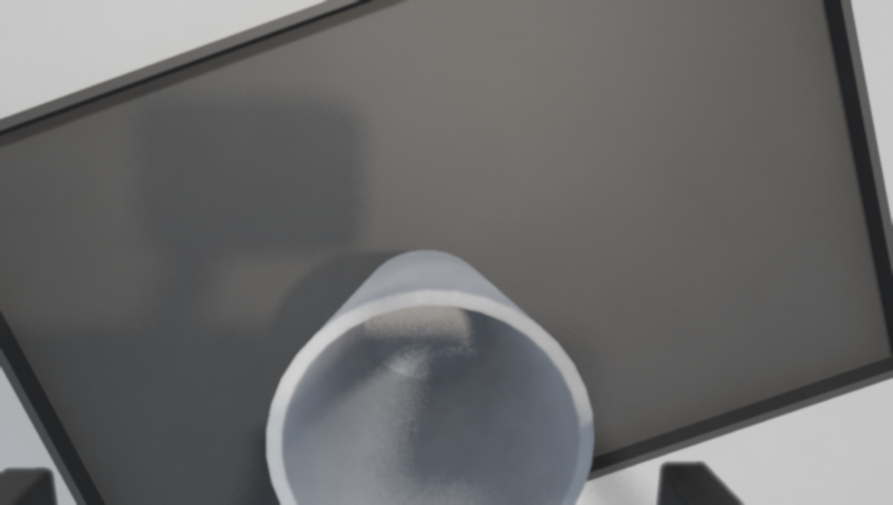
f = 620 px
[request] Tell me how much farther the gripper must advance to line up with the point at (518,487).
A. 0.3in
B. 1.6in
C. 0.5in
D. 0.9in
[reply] B
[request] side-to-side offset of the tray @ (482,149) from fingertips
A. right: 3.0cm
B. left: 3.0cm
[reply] A
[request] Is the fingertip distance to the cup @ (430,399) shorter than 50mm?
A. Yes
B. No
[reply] B
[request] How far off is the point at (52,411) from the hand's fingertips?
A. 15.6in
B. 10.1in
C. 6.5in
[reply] C
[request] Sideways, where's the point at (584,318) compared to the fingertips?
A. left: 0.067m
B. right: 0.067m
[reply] B
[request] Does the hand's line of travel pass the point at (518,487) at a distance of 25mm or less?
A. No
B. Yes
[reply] A
